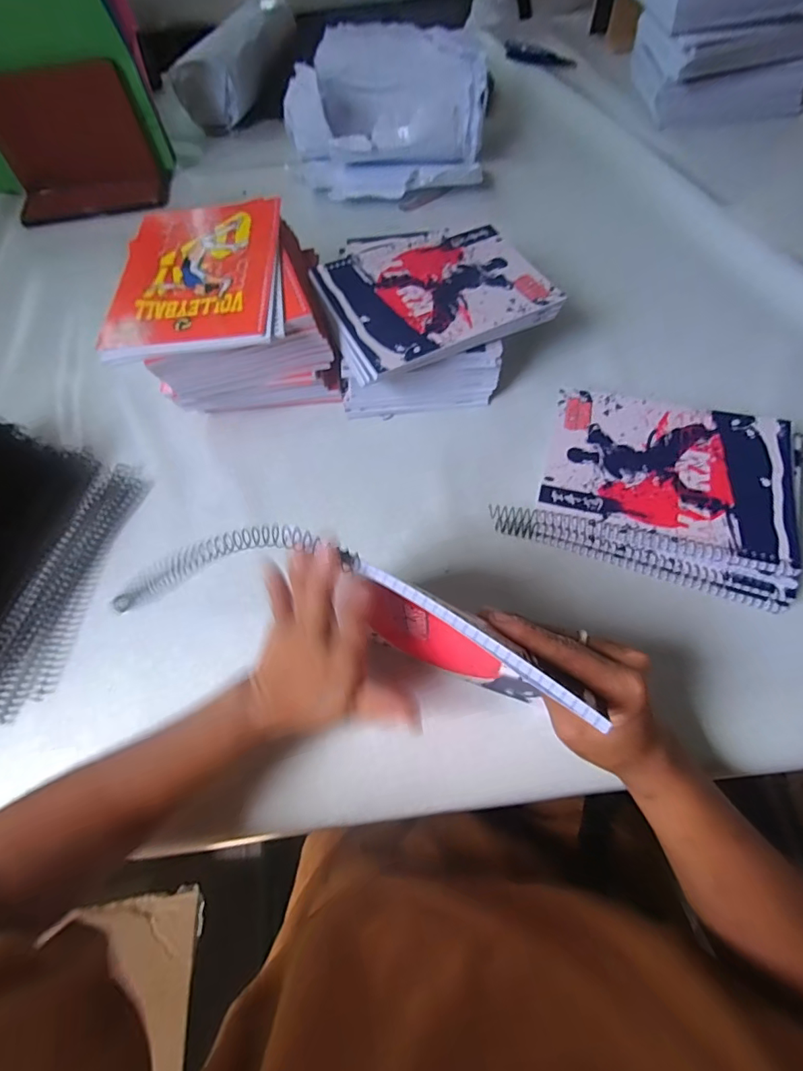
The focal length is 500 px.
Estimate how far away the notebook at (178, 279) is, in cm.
45.7
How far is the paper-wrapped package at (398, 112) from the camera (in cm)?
68.1
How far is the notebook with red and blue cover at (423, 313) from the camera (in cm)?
47.3
